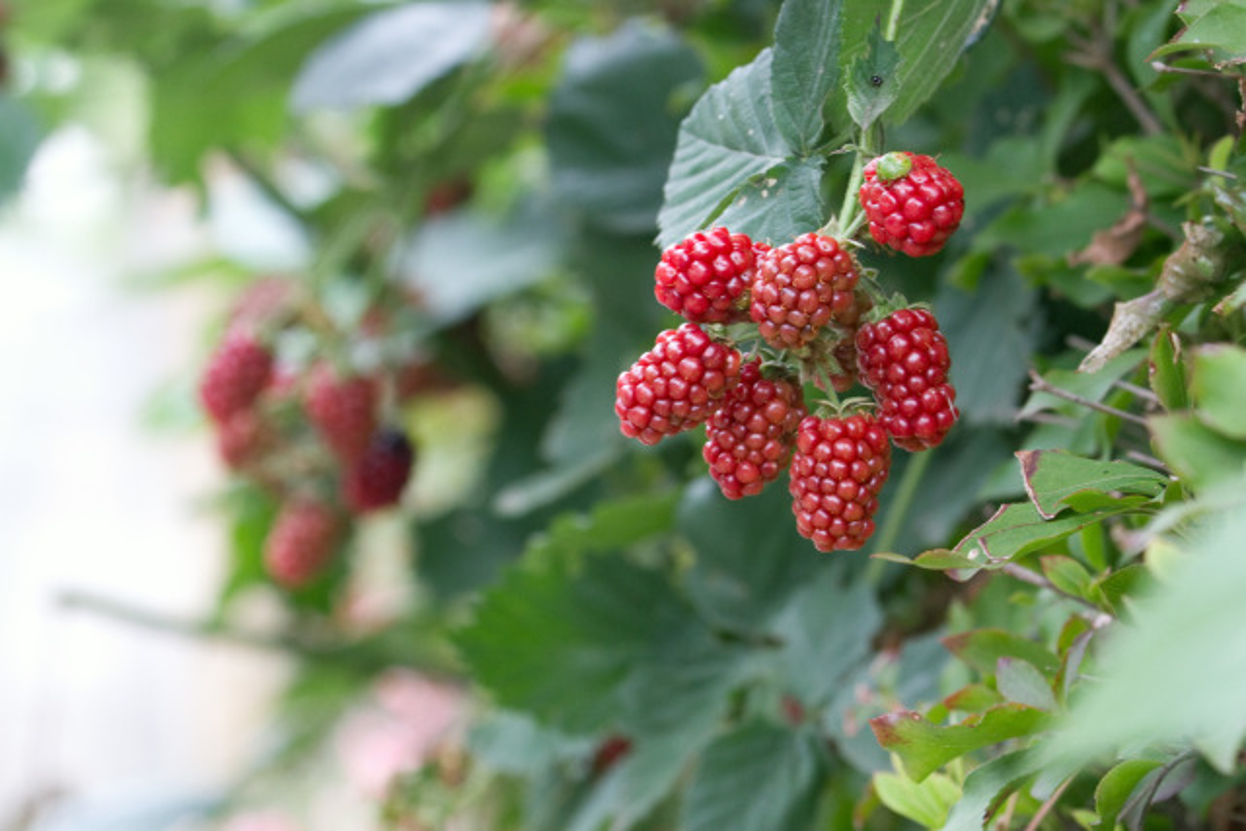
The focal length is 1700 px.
What is the distance between the camera and the red blackberry near x=908, y=376?
A) 122 mm
B) 85 mm
C) 174 mm
D) 248 mm
D)
Distance of point x=783, y=57 from the lens?
A) 94 mm
B) 260 mm
C) 157 mm
B)
How much distance separates the camera from the large green leaf near x=596, y=649?
A) 208 mm
B) 110 mm
C) 743 mm
D) 393 mm
D)
What is the distance between the camera and the thin branch near x=1081, y=399?
A) 146 mm
B) 268 mm
B)
